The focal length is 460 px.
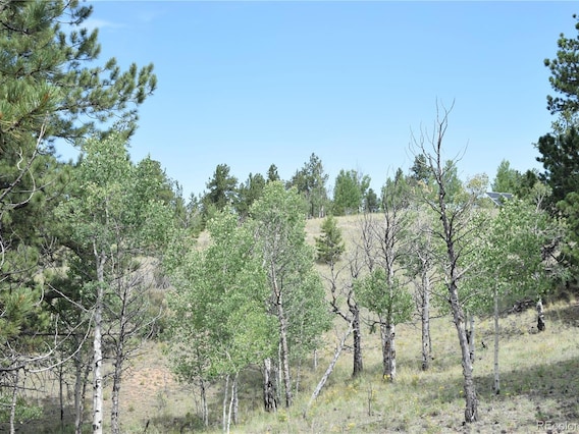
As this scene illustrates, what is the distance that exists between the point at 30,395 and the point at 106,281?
2023 centimetres

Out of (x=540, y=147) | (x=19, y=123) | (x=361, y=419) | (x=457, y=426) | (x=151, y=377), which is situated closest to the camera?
(x=19, y=123)

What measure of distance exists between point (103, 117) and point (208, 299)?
26.8 ft

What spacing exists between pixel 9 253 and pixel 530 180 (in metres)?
23.9

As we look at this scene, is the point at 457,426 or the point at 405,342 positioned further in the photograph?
the point at 405,342

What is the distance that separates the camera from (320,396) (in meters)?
23.0

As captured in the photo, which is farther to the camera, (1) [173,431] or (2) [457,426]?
(1) [173,431]

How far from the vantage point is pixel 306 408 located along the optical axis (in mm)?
19075

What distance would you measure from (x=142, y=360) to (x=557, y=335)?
92.7 ft

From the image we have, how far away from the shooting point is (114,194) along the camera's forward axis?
53.1ft

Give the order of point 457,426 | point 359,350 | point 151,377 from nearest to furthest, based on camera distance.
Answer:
point 457,426 < point 359,350 < point 151,377

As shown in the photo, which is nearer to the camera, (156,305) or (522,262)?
(522,262)

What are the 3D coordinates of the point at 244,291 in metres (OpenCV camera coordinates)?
(-1.86, 3.07, 18.94)

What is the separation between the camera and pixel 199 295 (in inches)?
750

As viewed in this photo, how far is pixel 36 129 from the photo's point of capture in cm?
524

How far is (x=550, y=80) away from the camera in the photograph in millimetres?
18953

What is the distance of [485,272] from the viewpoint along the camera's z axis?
17.8 metres

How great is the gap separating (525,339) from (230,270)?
56.1 feet

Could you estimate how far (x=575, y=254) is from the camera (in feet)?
43.8

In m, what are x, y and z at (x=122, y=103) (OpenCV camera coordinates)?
(-5.71, -3.89, 15.69)

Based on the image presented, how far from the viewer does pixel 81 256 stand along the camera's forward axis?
1743cm

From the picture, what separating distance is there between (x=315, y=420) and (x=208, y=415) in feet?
34.4

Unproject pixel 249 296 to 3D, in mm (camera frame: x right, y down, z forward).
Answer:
(-1697, 3361, 19412)
